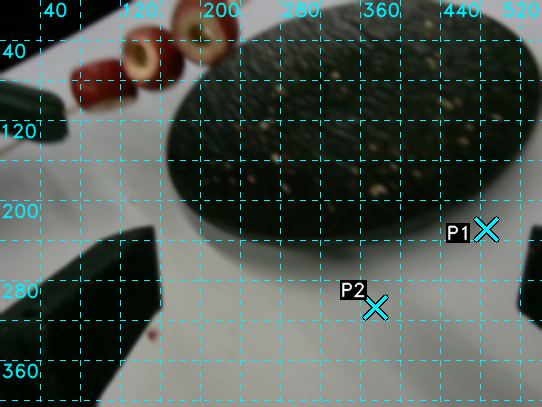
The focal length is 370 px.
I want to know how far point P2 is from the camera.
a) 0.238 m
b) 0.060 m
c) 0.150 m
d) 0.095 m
c
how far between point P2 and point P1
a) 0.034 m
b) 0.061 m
b
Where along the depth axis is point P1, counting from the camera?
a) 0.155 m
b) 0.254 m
a
